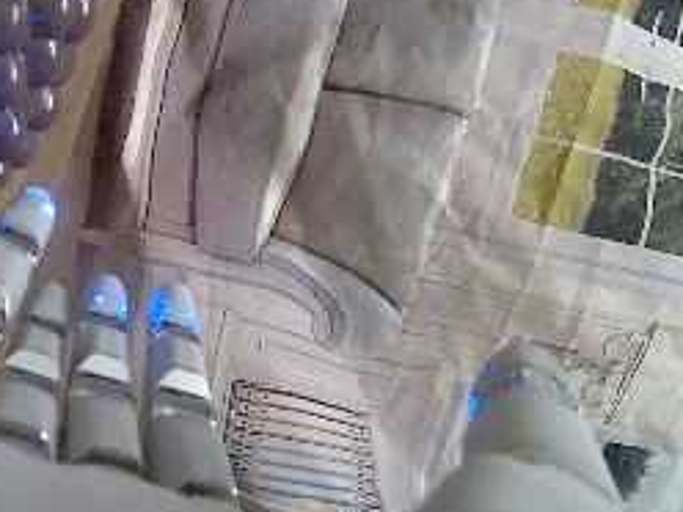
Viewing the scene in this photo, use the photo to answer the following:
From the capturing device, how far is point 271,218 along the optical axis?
665mm

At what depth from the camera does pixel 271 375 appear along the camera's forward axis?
61.0 cm

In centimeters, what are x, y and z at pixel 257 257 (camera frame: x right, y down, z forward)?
(-9.1, 0.1, 64.5)

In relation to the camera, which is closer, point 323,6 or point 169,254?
point 169,254

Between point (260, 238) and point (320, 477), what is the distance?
9.30 inches

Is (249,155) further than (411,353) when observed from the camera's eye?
No

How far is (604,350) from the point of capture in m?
0.71

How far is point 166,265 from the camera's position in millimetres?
573

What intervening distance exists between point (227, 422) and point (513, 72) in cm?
41.8

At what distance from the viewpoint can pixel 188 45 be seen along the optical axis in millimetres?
639

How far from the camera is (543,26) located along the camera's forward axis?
2.244 ft

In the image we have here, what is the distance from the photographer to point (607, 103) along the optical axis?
2.279 feet

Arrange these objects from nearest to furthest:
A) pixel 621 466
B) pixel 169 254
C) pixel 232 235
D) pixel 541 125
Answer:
1. pixel 169 254
2. pixel 232 235
3. pixel 541 125
4. pixel 621 466

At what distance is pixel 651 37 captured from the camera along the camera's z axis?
717 millimetres

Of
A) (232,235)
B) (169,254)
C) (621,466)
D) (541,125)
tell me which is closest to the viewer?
(169,254)

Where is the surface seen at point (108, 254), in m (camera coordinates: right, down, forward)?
(-0.228, -0.003, 0.570)

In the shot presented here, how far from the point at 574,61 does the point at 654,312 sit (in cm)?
23.9

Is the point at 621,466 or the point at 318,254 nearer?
the point at 318,254

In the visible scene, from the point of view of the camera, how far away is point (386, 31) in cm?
68.0

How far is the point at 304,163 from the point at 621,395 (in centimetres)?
39.4

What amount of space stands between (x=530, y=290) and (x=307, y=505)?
30.1 cm

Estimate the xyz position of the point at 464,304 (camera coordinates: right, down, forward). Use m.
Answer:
(0.118, 0.049, 0.697)

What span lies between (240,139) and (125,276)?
187mm
